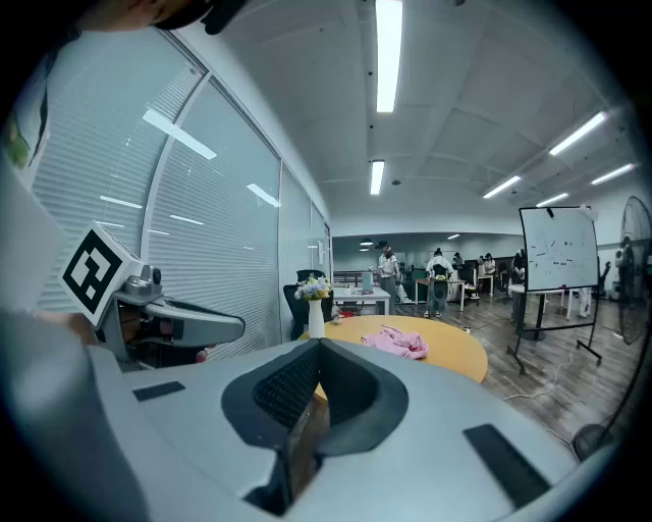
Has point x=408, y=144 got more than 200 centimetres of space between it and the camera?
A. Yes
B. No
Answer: A.
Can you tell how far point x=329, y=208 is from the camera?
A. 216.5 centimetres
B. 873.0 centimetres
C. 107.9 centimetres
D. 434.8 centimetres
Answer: D.
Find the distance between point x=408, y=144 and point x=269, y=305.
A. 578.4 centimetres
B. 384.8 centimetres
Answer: B.
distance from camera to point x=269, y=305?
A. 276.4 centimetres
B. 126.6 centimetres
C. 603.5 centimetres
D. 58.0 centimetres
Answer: B.
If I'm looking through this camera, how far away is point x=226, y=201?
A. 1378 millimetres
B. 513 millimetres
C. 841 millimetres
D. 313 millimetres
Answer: C.
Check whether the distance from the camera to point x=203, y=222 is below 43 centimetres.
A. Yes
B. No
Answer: B.
